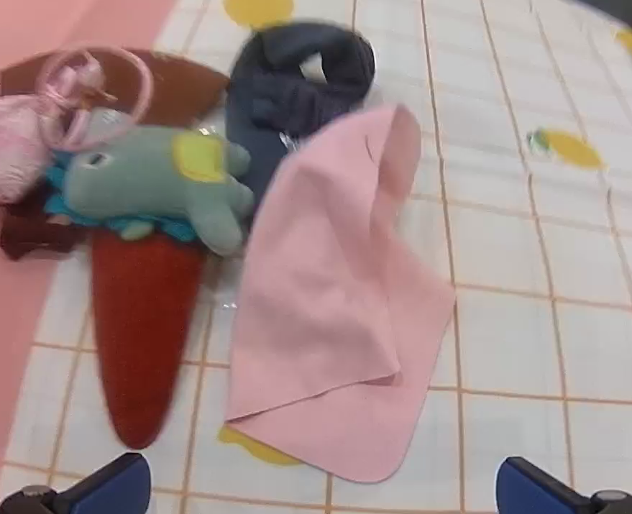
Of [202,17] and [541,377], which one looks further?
[202,17]

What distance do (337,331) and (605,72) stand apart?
31.3cm

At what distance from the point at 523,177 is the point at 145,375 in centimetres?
20.6

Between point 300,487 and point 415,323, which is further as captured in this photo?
point 415,323

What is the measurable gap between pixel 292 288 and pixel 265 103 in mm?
105

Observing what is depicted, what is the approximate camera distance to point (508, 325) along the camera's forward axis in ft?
0.700

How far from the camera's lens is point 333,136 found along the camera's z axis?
0.643ft

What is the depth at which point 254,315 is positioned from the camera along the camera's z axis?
189 millimetres

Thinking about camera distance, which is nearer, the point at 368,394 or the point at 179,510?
the point at 179,510

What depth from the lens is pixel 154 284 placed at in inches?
7.29

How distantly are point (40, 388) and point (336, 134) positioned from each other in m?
0.142

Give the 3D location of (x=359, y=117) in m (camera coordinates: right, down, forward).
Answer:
(0.016, -0.054, 0.203)

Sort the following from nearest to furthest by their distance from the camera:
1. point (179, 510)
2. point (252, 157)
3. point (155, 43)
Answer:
1. point (179, 510)
2. point (252, 157)
3. point (155, 43)

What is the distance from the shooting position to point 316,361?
7.46 inches

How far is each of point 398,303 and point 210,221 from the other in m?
0.076

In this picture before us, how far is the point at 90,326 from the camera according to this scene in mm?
190

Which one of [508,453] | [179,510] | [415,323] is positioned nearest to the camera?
[179,510]

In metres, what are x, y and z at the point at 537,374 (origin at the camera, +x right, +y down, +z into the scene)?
(0.090, 0.046, 0.202)

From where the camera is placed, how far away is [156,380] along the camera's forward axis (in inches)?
6.89

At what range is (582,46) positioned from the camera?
0.366 meters

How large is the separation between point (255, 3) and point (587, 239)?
246 mm

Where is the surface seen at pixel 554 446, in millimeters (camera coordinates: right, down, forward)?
(93, 71, 185)

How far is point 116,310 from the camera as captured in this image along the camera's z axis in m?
0.178
